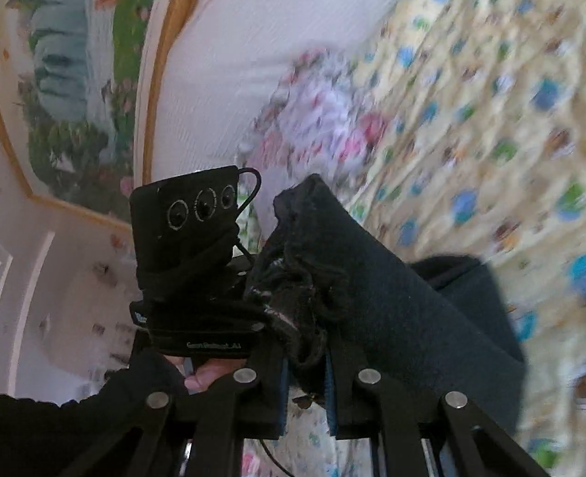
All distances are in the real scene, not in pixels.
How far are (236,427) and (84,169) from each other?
5.249 feet

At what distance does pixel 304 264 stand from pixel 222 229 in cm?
10.6

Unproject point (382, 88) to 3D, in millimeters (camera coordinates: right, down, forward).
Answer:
(142, -242, 397)

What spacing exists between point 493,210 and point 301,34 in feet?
1.544

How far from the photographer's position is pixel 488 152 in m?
0.202

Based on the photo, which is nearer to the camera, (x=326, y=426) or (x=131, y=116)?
(x=326, y=426)

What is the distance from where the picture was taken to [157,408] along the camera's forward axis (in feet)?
0.199

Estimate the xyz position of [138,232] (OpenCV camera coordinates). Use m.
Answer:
(-0.092, -0.004, 0.152)

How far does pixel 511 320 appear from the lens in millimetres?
144

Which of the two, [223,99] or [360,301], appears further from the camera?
[223,99]

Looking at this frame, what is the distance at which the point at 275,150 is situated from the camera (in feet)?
1.831

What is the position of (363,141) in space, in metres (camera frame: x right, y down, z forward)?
(0.110, -0.155, 0.423)

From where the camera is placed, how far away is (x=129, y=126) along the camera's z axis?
930 mm

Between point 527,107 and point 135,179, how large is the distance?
1419 mm

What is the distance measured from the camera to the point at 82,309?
98.71 inches

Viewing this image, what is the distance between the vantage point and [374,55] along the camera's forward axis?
0.395 m

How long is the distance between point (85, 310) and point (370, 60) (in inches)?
135.97

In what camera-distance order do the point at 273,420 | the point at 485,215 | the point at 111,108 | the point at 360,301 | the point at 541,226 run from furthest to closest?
the point at 111,108 → the point at 485,215 → the point at 541,226 → the point at 360,301 → the point at 273,420

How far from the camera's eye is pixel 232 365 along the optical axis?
131mm

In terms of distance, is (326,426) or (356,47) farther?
(356,47)

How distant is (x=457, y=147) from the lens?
240 mm

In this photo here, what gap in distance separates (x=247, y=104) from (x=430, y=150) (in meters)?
0.453

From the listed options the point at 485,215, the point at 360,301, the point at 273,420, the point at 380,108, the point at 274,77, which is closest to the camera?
the point at 273,420
